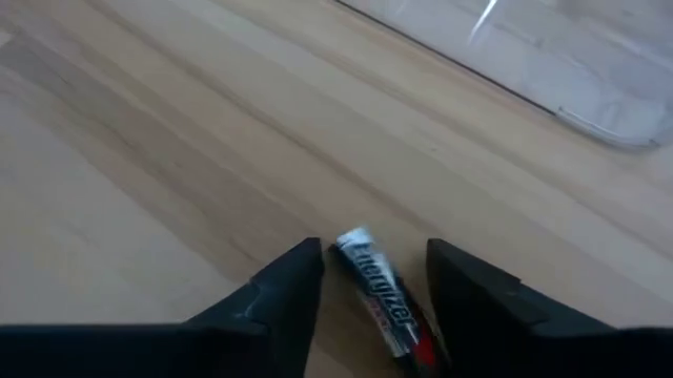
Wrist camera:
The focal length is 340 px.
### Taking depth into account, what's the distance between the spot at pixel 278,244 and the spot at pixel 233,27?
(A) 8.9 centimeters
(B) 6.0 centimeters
A

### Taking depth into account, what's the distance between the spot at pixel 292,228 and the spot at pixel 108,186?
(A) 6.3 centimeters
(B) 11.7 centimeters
A

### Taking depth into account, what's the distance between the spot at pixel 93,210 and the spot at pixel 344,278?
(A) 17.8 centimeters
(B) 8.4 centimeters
B

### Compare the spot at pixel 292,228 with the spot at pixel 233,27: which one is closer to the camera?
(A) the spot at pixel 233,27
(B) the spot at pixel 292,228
B

